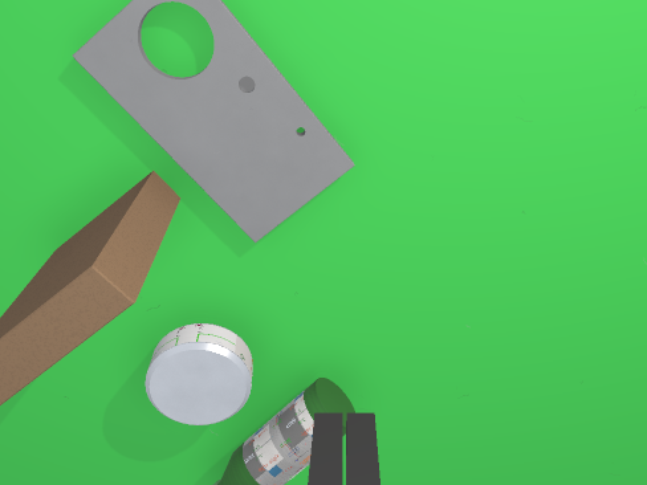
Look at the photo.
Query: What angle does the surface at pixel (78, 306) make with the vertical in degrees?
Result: 90 deg
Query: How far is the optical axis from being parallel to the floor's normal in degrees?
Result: 26 deg
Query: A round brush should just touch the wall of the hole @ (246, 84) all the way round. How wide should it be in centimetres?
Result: 1.1 cm
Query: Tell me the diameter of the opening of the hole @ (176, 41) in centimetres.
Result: 4.9 cm
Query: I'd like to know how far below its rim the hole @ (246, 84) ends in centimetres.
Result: 0.4 cm
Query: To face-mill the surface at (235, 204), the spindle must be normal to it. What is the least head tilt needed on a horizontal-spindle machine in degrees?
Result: 90 deg
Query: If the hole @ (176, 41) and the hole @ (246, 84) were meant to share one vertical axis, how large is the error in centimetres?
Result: 5.3 cm
